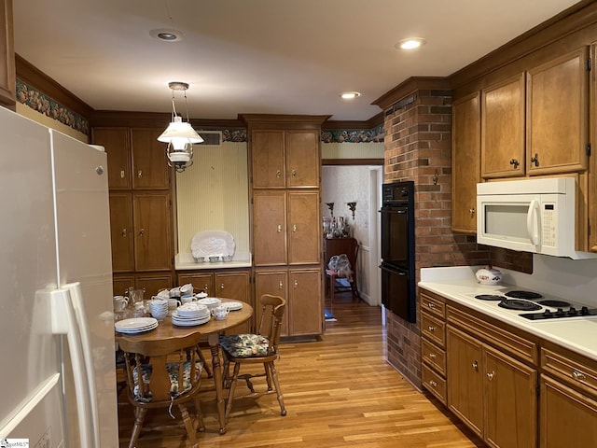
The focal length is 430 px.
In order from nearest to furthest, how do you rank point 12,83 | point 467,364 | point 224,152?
1. point 12,83
2. point 467,364
3. point 224,152

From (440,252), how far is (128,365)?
2.44 m

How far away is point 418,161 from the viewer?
135 inches

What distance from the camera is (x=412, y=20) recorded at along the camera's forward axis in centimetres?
227

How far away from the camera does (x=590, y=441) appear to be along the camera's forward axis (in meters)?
1.82

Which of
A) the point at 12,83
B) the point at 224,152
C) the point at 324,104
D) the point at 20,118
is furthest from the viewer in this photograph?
the point at 224,152

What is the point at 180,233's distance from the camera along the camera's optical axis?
197 inches

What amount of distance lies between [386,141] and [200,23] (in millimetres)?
2248

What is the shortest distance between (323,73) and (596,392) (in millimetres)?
2510

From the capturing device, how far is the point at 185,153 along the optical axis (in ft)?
11.1

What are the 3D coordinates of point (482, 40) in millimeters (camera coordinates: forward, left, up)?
(2602, -1105, 1100)

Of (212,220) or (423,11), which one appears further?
(212,220)

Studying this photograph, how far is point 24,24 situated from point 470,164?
2929 mm

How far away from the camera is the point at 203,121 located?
4914 millimetres

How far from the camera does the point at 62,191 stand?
92 centimetres

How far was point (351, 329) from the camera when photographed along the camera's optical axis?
17.5 feet

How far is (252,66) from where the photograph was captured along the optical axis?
3.01m

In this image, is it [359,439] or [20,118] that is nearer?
[20,118]

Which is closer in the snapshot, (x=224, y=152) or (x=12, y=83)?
(x=12, y=83)

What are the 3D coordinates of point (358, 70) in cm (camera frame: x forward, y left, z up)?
(314, -44, 111)

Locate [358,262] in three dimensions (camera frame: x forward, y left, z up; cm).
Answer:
(716, -99, -64)

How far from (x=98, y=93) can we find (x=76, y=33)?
1.46 metres

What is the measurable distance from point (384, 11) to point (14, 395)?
218 centimetres
